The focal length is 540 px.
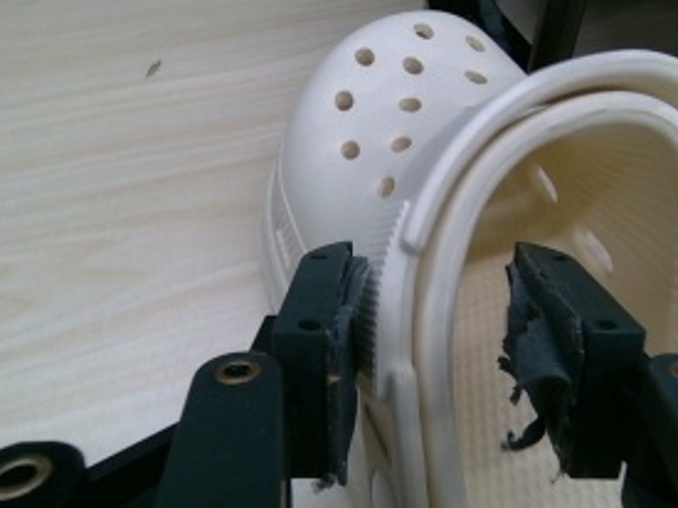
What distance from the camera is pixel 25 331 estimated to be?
205 millimetres

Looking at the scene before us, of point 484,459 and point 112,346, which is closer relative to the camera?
point 484,459

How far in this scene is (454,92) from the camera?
0.554 ft

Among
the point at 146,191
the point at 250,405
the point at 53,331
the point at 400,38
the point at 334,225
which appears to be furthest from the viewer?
the point at 146,191

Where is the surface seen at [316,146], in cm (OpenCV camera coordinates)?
(-0.6, -3.3, 16.8)

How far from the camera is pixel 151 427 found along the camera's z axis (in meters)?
0.18

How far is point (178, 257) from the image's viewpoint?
221mm

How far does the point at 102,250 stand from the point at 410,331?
177 mm

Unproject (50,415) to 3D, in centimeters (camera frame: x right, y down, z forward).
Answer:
(-9.4, 5.3, 18.3)

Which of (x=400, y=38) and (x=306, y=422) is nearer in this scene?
(x=306, y=422)

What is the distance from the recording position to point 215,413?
0.210 feet

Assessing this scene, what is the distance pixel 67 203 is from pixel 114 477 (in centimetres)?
20.7

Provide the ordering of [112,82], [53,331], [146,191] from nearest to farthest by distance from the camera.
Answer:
[53,331] < [146,191] < [112,82]

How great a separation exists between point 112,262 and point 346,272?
0.511ft

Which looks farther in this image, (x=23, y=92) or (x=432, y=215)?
(x=23, y=92)

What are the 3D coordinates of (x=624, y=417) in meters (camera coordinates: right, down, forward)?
(0.040, 0.023, 0.071)

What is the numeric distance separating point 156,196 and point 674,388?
0.729 feet

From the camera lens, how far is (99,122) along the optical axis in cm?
28.1

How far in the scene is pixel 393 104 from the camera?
0.554 ft

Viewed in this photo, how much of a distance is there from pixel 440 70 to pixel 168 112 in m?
0.16

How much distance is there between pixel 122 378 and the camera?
18.9cm

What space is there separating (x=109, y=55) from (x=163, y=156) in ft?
0.34

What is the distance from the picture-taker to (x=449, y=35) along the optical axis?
182 mm
